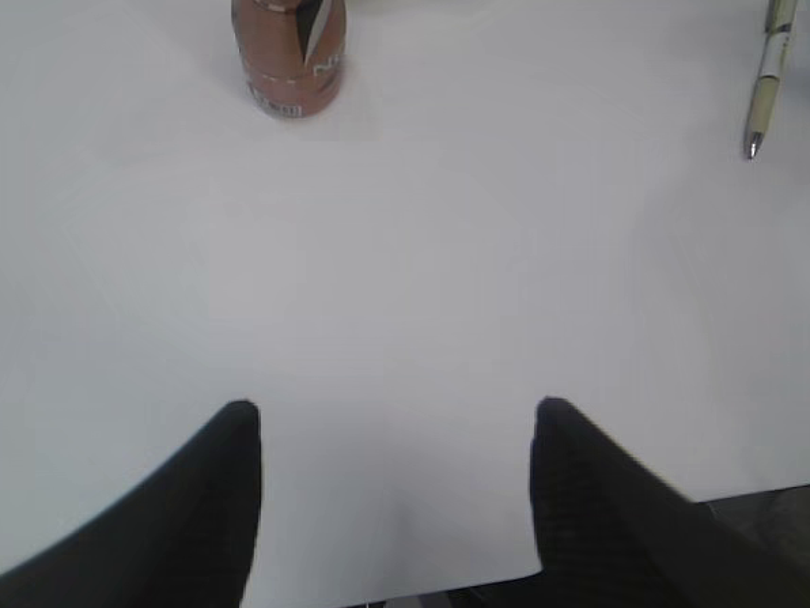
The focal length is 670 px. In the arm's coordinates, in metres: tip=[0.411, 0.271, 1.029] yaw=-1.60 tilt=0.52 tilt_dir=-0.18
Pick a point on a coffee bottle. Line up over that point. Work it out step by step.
Coffee bottle: at (288, 8)
Going straight down, the gripper lands at: (348, 395)
Error right in the picture ~ -0.034 m
Error up in the picture ~ 0.172 m
Picture right, in the arm's axes = (cos(yaw), sin(yaw)) = (cos(-1.60), sin(-1.60)) = (-0.029, -1.000)
Picture up, in the arm's axes = (-sin(yaw), cos(yaw)) = (1.000, -0.029)
Move = error right * picture right + error up * picture up = -0.034 * (-0.029, -1.000) + 0.172 * (1.000, -0.029) = (0.173, 0.029) m
Target = tip + move = (0.411, 0.271) + (0.173, 0.029) = (0.584, 0.300) m
Length of the move = sqrt(0.173**2 + 0.029**2) = 0.175 m
Lined up already (within 0.02 m)? 0.175 >= 0.02, so no
